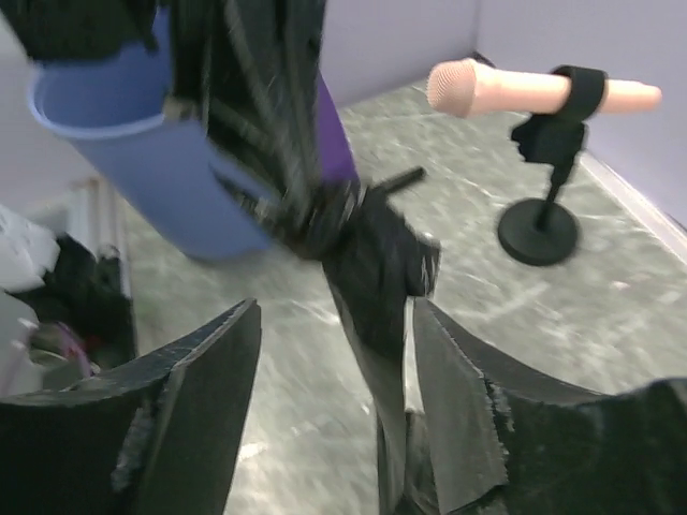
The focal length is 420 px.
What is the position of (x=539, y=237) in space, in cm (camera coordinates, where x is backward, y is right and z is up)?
(-57.0, 25.5, 2.4)

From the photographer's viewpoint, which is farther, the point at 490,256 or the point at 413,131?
the point at 413,131

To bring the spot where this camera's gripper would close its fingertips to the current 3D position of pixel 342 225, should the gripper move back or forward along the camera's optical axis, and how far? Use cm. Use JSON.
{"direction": "forward", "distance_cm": 4.5}

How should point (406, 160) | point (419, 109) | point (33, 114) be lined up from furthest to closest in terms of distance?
point (419, 109), point (406, 160), point (33, 114)

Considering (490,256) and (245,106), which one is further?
(490,256)

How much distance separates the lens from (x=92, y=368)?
1.786 feet

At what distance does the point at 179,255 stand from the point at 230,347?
583 mm

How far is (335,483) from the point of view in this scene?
45.2 cm

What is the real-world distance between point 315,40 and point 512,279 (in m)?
0.452

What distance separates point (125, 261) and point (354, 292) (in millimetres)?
578

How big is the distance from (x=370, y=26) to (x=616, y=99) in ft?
1.546

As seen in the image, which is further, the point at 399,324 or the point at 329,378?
the point at 329,378

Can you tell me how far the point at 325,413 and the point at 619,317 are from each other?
0.377 metres

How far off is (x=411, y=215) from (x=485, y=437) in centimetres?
57.7

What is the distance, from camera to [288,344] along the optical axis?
1.789 feet

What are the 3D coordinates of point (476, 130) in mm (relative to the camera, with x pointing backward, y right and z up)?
(-718, 212, 213)

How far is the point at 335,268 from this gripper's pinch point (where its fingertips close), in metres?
0.050

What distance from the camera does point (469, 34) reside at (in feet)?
2.714

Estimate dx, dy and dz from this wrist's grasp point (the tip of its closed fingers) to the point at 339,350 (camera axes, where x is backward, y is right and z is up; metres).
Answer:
(-0.384, -0.010, -0.102)

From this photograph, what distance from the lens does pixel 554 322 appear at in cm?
51.9

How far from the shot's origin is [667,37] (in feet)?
1.631

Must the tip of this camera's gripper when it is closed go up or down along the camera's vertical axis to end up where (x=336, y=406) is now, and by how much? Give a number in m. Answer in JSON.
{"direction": "down", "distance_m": 0.159}

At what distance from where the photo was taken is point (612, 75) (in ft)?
1.935

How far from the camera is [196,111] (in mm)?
219

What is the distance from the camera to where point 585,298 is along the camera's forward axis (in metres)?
0.532

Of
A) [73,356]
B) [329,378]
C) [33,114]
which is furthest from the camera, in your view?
[73,356]

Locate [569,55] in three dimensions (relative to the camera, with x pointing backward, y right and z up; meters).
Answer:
(-0.643, 0.335, 0.308)
